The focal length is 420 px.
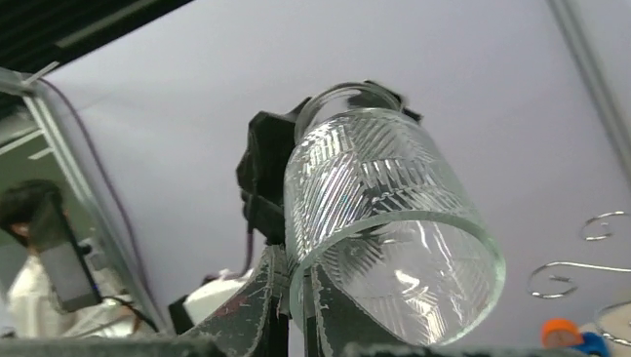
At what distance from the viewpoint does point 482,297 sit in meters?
0.136

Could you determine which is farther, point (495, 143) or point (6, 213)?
point (6, 213)

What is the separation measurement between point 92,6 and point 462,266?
9.671ft

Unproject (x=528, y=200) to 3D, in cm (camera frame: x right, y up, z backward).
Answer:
(43.7, -4.6, -87.0)

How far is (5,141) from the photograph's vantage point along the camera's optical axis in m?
3.361

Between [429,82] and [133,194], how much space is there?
64.1 centimetres

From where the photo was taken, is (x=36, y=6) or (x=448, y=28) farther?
(x=36, y=6)

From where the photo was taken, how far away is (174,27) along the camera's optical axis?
2.767 feet

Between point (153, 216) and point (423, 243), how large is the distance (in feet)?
2.585

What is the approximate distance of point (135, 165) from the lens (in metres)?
0.849

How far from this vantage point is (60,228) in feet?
2.291

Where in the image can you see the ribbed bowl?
[383, 224]

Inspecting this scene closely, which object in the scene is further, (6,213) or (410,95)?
(6,213)

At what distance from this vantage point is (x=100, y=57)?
0.841 metres

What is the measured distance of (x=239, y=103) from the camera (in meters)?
0.850

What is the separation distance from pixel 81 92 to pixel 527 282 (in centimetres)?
99.4

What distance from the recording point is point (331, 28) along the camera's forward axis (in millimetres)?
850

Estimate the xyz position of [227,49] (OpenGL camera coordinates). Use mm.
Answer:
(-175, 256, -846)
